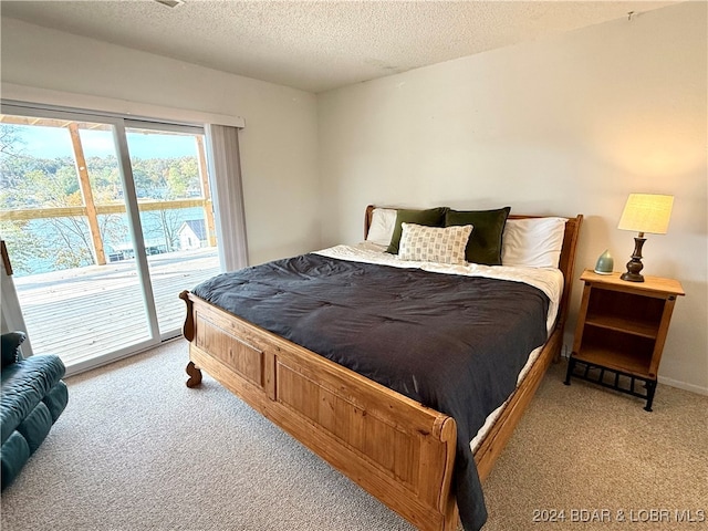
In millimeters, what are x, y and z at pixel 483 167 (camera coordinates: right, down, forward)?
(1104, -831, 2824)

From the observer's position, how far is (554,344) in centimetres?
238

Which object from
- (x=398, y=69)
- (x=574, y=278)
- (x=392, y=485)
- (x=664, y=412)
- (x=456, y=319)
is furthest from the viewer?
(x=398, y=69)

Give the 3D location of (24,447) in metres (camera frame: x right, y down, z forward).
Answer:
(-1.55, 0.86, 1.56)

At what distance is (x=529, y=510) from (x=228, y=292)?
1831 millimetres

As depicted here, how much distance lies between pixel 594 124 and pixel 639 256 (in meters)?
0.95

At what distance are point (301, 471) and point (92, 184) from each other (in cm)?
249

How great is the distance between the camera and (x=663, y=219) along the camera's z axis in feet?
6.29

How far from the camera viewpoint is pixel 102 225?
2.57 m

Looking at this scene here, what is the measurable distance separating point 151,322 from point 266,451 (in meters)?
1.80

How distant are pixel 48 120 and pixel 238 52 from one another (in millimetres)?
1389

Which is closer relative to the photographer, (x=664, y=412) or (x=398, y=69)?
(x=664, y=412)

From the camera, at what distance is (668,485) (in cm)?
153

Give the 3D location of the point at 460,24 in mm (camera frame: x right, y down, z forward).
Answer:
(701, -1580, 2184)

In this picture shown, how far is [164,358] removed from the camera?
2.73m

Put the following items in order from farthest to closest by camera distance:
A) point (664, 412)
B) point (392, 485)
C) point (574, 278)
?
point (574, 278) → point (664, 412) → point (392, 485)

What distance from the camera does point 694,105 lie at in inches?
78.0

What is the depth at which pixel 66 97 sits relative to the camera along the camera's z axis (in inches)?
86.5

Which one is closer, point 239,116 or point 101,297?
point 101,297

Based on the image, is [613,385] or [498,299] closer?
[498,299]

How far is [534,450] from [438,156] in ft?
7.82

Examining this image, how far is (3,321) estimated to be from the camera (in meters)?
2.17

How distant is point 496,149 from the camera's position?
2734mm
